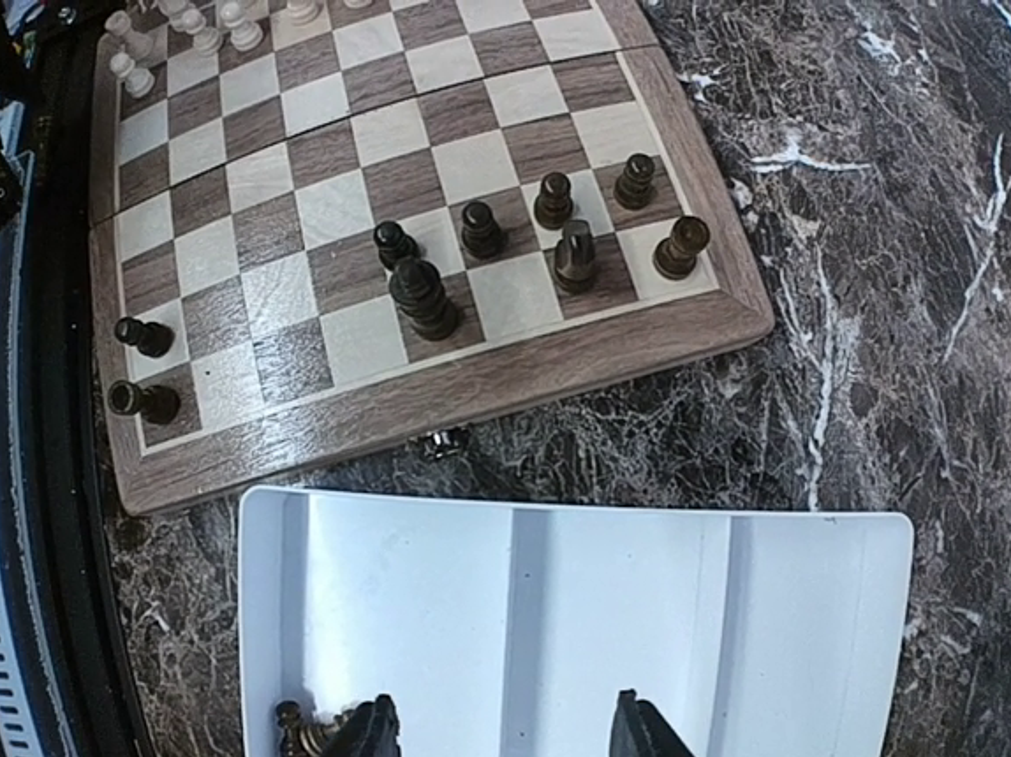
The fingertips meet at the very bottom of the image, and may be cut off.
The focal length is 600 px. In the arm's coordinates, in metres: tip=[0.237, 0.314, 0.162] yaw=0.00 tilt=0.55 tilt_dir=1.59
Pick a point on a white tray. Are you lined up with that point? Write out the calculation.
White tray: at (506, 620)
Going straight down, the gripper lands at: (512, 589)
Gap right in the image ≈ -0.003 m
Gap up in the image ≈ -0.013 m
Image right, in the arm's axes = (cos(yaw), sin(yaw)) = (cos(0.00), sin(0.00)) = (1.000, 0.000)
Image up, in the arm's axes = (-sin(yaw), cos(yaw)) = (0.000, 1.000)
Move = gap right × image right + gap up × image up = -0.003 × (1.000, 0.000) + (-0.013) × (0.000, 1.000) = (-0.003, -0.013) m
New position = tip + move = (0.237, 0.314) + (-0.003, -0.013) = (0.234, 0.301) m
Length of the move = √((-0.003)² + (-0.013)²) = 0.013 m
Lined up (within 0.02 m)? 0.013 < 0.02, so yes
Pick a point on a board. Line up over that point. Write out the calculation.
Board: at (243, 183)
Going straight down, the gripper lands at: (512, 589)
Gap right in the image ≈ -0.118 m
Gap up in the image ≈ 0.173 m
Image right, in the arm's axes = (cos(yaw), sin(yaw)) = (cos(0.00), sin(0.00)) = (1.000, 0.000)
Image up, in the arm's axes = (-sin(yaw), cos(yaw)) = (0.000, 1.000)
Move = gap right × image right + gap up × image up = -0.118 × (1.000, 0.000) + 0.173 × (0.000, 1.000) = (-0.118, 0.173) m
New position = tip + move = (0.237, 0.314) + (-0.118, 0.173) = (0.119, 0.487) m
Length of the move = √((-0.118)² + 0.173²) = 0.209 m
Lined up already (within 0.02 m)? 0.209 ≥ 0.02, so no
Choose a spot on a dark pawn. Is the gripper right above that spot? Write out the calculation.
Dark pawn: at (673, 256)
Going straight down, the gripper lands at: (512, 589)
Gap right in the image ≈ 0.061 m
Gap up in the image ≈ 0.126 m
Image right, in the arm's axes = (cos(yaw), sin(yaw)) = (cos(0.00), sin(0.00)) = (1.000, 0.000)
Image up, in the arm's axes = (-sin(yaw), cos(yaw)) = (0.000, 1.000)
Move = gap right × image right + gap up × image up = 0.061 × (1.000, 0.000) + 0.126 × (0.000, 1.000) = (0.061, 0.126) m
New position = tip + move = (0.237, 0.314) + (0.061, 0.126) = (0.298, 0.440) m
Length of the move = √(0.061² + 0.126²) = 0.140 m
Lined up (within 0.02 m)? 0.140 ≥ 0.02, so no
